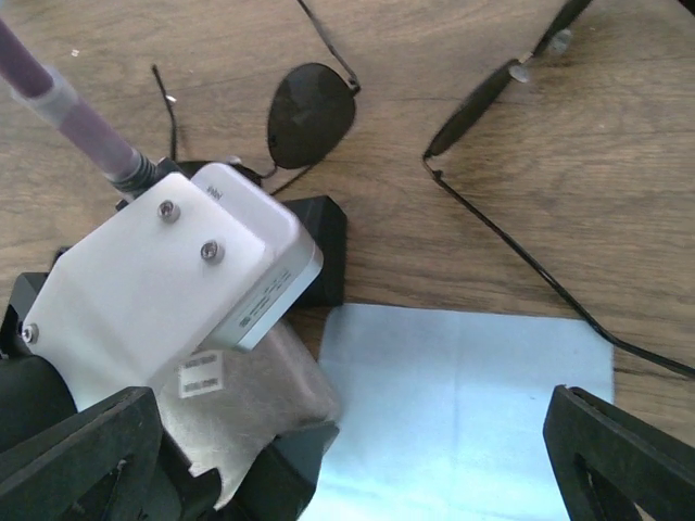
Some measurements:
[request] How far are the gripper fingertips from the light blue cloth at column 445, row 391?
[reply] 4.5 inches.
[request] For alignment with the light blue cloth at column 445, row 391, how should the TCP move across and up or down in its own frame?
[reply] Right 1.7 inches / down 2.7 inches.
